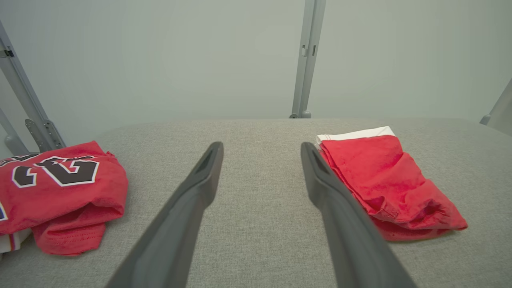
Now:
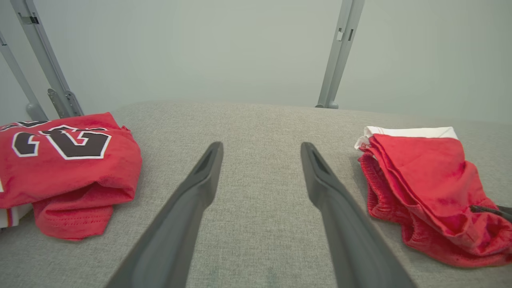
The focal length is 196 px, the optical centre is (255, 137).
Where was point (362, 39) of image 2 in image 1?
[323, 53]
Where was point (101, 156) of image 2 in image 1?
[92, 180]
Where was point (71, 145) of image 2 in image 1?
[65, 173]
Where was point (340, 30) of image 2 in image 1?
[303, 47]
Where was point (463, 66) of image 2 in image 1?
[414, 70]
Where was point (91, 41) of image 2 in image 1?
[68, 71]
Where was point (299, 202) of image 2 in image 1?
[267, 203]
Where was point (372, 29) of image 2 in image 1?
[331, 44]
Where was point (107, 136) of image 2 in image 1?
[95, 162]
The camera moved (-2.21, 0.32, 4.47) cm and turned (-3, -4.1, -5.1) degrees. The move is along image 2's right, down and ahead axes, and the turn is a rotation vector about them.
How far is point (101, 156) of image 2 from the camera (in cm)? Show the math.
Same point in image 1: (92, 180)
Lens distortion: too large to triangulate
Depth by eye ≈ 18.7 cm
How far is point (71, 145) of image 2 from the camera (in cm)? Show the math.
Same point in image 1: (65, 173)
Lens distortion: too large to triangulate
Depth by eye ≈ 18.4 cm
